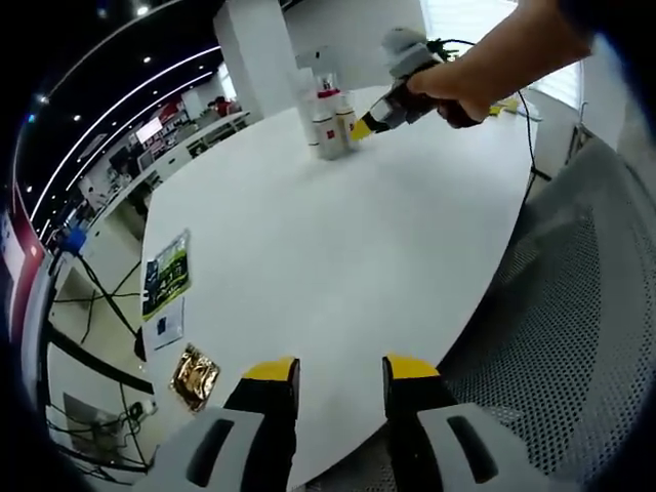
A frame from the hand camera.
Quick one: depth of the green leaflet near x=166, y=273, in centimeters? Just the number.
27.2
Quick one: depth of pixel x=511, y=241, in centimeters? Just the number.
19.4
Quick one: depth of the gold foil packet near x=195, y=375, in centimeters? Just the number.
16.2
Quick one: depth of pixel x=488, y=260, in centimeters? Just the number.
18.2
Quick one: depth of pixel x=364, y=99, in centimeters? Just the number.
78.0
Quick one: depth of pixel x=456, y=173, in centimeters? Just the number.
28.5
